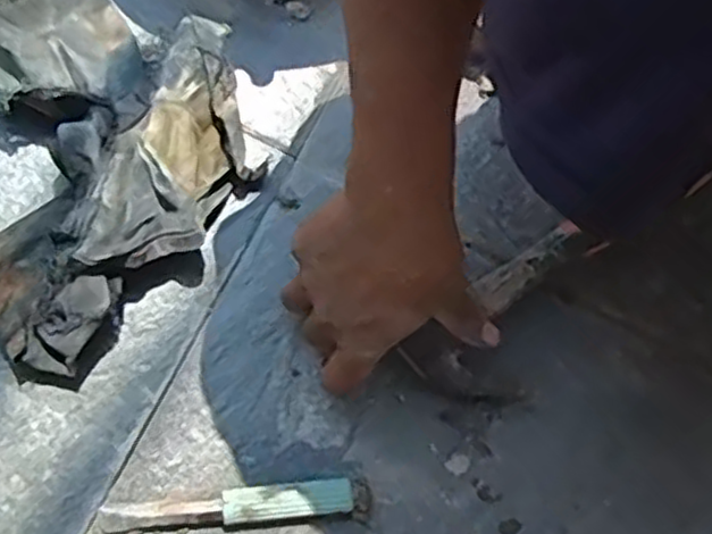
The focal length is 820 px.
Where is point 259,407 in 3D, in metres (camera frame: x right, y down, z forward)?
(-0.063, 0.089, 0.524)

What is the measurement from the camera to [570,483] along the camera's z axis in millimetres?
548

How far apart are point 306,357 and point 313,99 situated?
0.187 meters

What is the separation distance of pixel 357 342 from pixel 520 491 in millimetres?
157

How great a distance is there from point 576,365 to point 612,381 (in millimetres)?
27

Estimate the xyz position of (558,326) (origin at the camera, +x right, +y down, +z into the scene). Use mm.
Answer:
(127, 38, 562)

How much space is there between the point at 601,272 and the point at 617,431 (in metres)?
0.102

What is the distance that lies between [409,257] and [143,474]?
0.222 meters

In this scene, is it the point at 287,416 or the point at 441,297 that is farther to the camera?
the point at 287,416

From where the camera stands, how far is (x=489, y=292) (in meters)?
0.548

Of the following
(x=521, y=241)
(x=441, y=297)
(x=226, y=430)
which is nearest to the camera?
(x=441, y=297)

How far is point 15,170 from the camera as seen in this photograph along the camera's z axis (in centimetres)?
53.4

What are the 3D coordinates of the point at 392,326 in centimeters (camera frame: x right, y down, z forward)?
(1.8, 3.2, 46.1)

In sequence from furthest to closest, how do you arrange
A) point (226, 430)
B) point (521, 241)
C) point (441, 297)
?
point (521, 241)
point (226, 430)
point (441, 297)

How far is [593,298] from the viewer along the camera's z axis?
1.876 feet

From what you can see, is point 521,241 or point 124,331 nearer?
point 124,331

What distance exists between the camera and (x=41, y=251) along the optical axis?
0.499 metres

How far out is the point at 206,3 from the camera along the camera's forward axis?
58.7 centimetres

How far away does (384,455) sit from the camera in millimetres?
532

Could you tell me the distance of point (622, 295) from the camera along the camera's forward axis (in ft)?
1.896

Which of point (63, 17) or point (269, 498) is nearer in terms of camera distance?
point (269, 498)

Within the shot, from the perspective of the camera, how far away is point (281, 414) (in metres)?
0.525

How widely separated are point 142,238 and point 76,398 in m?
0.113
